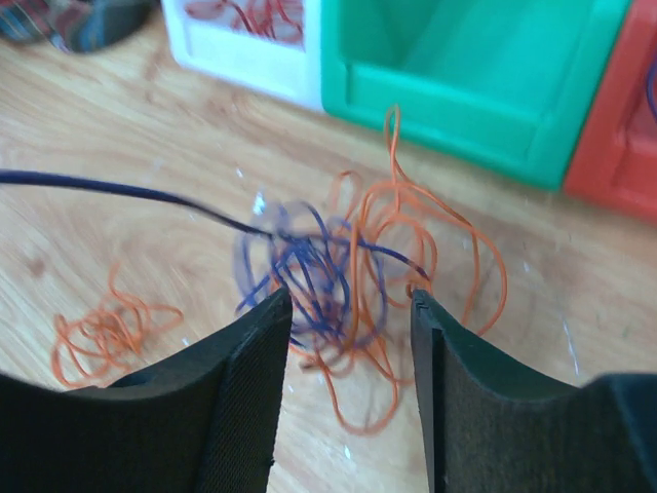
Could you estimate how far the plaid cloth seen at (84, 25) is from the camera? Use a full sentence.

The range from the camera to the plaid cloth seen at (84, 25) is 35.0 centimeters.

Measure the sideways offset of the plaid cloth seen at (84, 25) from the jaws. Use a full sentence.

The lateral offset of the plaid cloth seen at (84, 25) from the gripper fingertips is 22.3 centimeters to the left.

